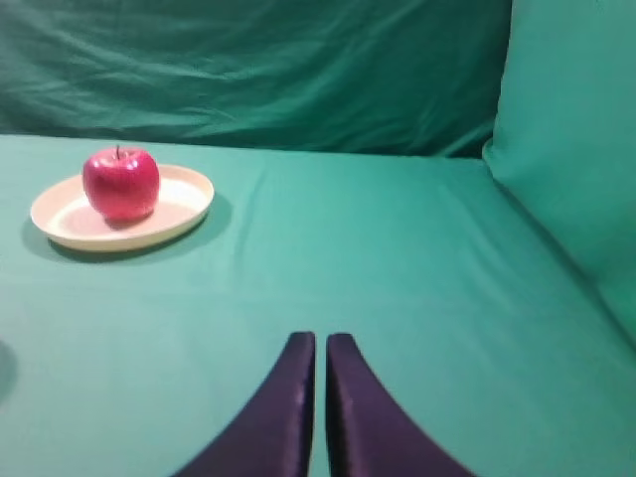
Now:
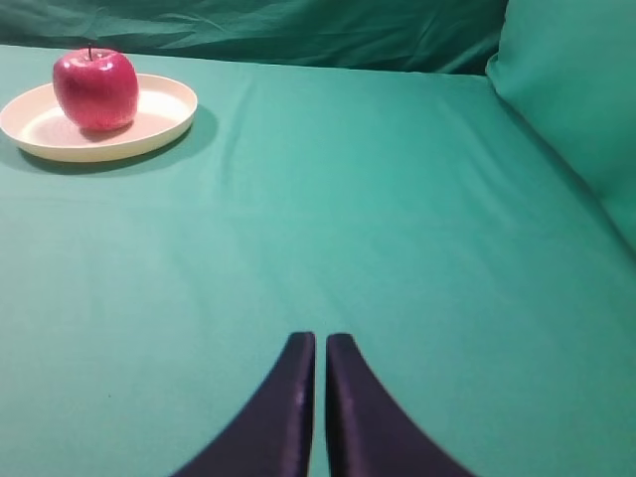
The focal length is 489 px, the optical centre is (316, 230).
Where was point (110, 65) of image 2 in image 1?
[136, 163]
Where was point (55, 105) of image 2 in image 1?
[81, 197]
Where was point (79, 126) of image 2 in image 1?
[104, 217]
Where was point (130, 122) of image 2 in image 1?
[151, 211]
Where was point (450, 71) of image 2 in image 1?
[448, 154]
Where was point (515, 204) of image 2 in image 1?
[514, 288]
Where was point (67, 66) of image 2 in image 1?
[96, 165]
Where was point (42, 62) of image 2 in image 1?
[69, 153]
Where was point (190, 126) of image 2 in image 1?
[207, 213]
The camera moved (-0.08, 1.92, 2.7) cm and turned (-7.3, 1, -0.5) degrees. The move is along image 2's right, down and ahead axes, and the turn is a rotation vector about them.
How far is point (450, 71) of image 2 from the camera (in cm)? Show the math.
Same point in image 1: (448, 154)
Lens distortion: small
Without the rotation = (448, 154) rotated by (7.3, -1, 0.5) degrees = (443, 90)
Shift in y = 90 − 71 = 19 px
Pixels from centre = 90 − 230 = -140 px
Depth = (focal length × move down − pixels from centre × move ahead) / shift = (489 × 1.92 − (-140) × 2.7) / 19 = (938.88 − (-378)) / 19 = 1316.88 / 19 = 69.3 cm
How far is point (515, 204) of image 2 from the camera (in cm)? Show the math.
Same point in image 1: (514, 288)
Lens distortion: small
Without the rotation = (514, 288) rotated by (7.3, -1, 0.5) degrees = (503, 227)
Shift in y = 227 − 204 = 23 px
Pixels from centre = 227 − 230 = -3 px
Depth = (focal length × move down − pixels from centre × move ahead) / shift = (489 × 1.92 − (-3) × 2.7) / 23 = (938.88 − (-8.1)) / 23 = 946.98 / 23 = 41.2 cm
